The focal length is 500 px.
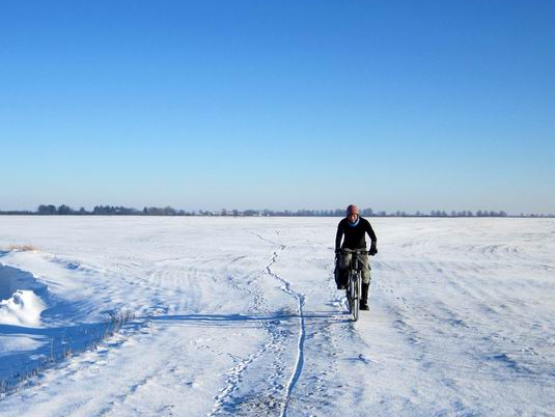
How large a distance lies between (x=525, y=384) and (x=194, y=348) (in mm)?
4648

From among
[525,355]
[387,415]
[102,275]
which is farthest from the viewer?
[102,275]

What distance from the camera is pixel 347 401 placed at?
5.52 meters

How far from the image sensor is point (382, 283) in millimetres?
15430

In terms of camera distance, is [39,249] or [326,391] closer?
[326,391]

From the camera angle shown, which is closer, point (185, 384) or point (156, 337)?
point (185, 384)

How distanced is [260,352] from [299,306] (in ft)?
12.5

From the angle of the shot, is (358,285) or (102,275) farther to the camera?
(102,275)

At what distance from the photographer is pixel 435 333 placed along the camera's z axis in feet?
29.8

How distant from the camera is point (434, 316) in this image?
1057cm

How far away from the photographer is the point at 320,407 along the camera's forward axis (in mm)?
5336

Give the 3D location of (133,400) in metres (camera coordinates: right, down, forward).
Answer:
(-1.64, 2.20, 5.47)

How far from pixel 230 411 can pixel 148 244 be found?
28197mm

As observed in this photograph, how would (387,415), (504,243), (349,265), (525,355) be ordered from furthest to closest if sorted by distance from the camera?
(504,243)
(349,265)
(525,355)
(387,415)

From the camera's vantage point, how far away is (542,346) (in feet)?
26.7

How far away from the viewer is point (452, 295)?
44.2 feet

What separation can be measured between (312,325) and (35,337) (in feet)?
19.2

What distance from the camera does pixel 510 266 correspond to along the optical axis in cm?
2121

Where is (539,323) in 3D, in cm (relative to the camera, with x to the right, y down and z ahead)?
(502, 223, 1001)

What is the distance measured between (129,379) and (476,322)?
6.92 metres

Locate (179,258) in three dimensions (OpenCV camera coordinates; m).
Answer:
(-4.56, 2.37, 22.87)

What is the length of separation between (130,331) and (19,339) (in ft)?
8.90

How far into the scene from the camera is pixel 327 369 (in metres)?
6.70
